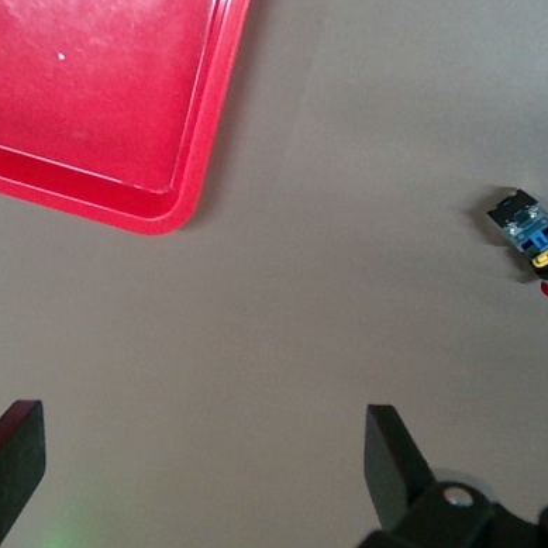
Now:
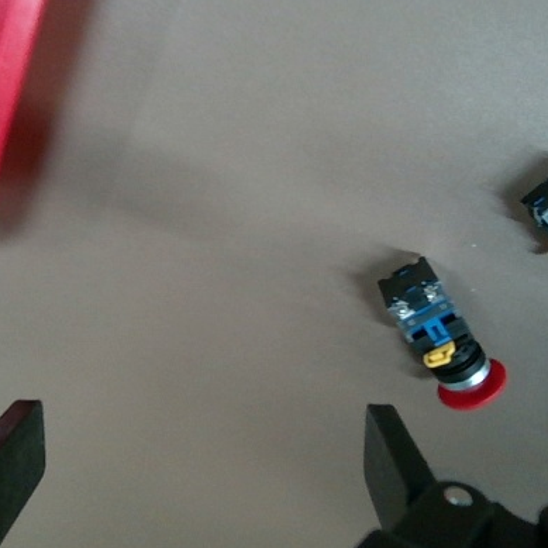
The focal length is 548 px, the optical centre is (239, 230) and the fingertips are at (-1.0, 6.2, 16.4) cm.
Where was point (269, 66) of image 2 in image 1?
[392, 66]
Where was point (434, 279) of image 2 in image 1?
[534, 202]
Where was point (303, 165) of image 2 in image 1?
[422, 134]
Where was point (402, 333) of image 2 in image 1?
[512, 247]
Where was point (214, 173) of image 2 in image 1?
[355, 149]
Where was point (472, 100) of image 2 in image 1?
[546, 68]
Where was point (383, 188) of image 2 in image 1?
[484, 142]
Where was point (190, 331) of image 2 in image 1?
[343, 272]
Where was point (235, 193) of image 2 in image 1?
[372, 162]
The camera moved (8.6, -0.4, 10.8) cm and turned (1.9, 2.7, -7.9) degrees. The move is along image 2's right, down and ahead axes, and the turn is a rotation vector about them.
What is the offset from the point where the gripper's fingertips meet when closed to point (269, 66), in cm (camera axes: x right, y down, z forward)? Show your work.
Match in image 1: (392, 66)
Lens distortion: small
Without the rotation = (392, 66) rotated by (-1.9, -2.7, 7.9) degrees = (383, 108)
Shift in x = 383 - 269 = 114 px
Pixels from centre = 383 - 239 = 144 px
Depth = (focal length * move right - pixels from centre * move ahead) / shift = (548 * 8.6 - 144 * 10.8) / 114 = (4712.8 - 1555.2) / 114 = 3157.6 / 114 = 27.7 cm
Right of the camera = (x - centre x) * depth / focal length = (269 - 239) * 27.7 / 548 = 1.5 cm
Down from the camera = (y - centre y) * depth / focal length = (66 - 230) * 27.7 / 548 = -8.3 cm
From the fingertips = (right, down, depth) - fingertips = (1.5, -8.3, 27.7) - (-1.0, 6.2, 16.4) = (2.5, -14.5, 11.3) cm
Between the fingers? no
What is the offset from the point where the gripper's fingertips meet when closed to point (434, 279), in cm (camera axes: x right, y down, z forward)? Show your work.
Match in image 1: (534, 202)
Lens distortion: small
Without the rotation = (534, 202) rotated by (-1.9, -2.7, 7.9) degrees = (501, 259)
Shift in x = 501 - 434 = 67 px
Pixels from centre = 501 - 239 = 262 px
Depth = (focal length * move right - pixels from centre * move ahead) / shift = (548 * 8.6 - 262 * 10.8) / 67 = (4712.8 - 2829.6) / 67 = 1883.2 / 67 = 28.1 cm
Right of the camera = (x - centre x) * depth / focal length = (434 - 239) * 28.1 / 548 = 10.0 cm
Down from the camera = (y - centre y) * depth / focal length = (279 - 230) * 28.1 / 548 = 2.5 cm
From the fingertips = (right, down, depth) - fingertips = (10.0, 2.5, 28.1) - (-1.0, 6.2, 16.4) = (11.0, -3.7, 11.7) cm
Between the fingers? no
